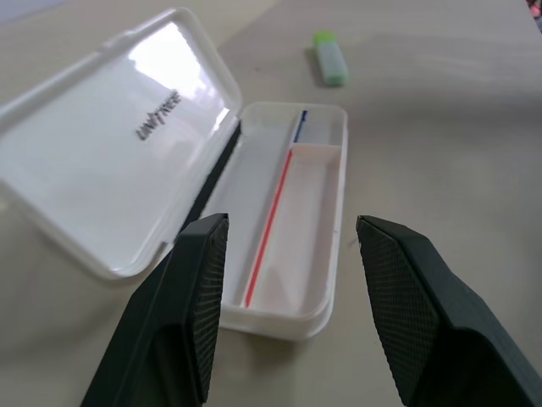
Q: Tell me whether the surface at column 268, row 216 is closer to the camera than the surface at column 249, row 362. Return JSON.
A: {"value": false}
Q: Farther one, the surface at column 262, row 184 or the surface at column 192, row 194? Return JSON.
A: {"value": "surface at column 262, row 184"}
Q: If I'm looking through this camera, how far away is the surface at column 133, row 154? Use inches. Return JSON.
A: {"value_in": 6.2}
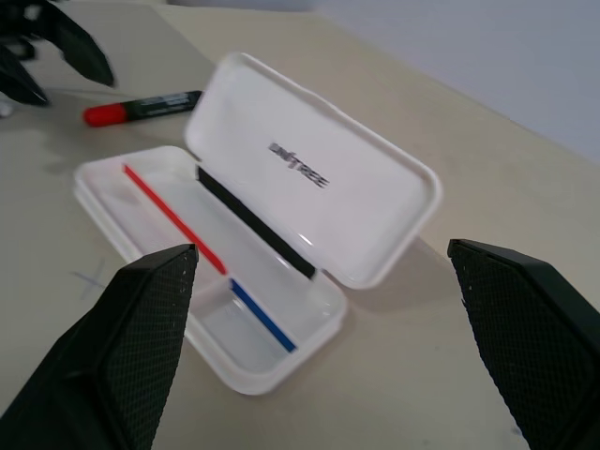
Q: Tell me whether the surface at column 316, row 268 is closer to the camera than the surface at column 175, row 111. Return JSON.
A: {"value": true}
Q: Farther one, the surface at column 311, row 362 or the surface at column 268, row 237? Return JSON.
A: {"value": "surface at column 268, row 237"}
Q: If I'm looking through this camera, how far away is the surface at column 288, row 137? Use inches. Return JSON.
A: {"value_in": 10.0}
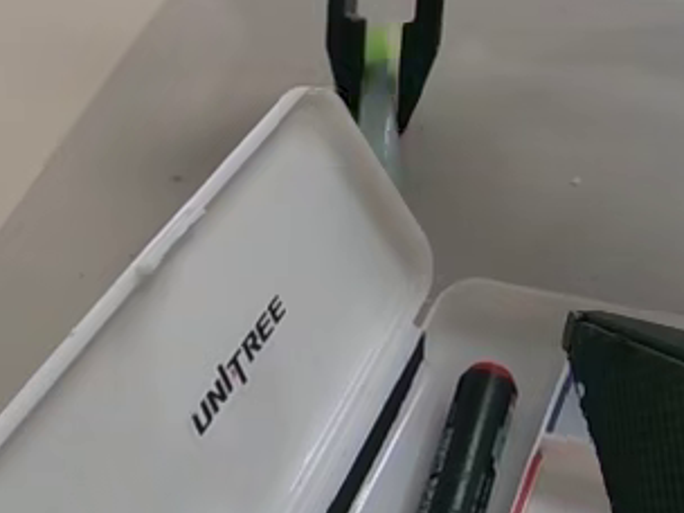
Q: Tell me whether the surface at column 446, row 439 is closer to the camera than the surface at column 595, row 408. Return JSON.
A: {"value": false}
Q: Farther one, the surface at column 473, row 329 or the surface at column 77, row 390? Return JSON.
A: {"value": "surface at column 473, row 329"}
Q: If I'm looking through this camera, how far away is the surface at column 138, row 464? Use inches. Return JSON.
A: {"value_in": 8.6}
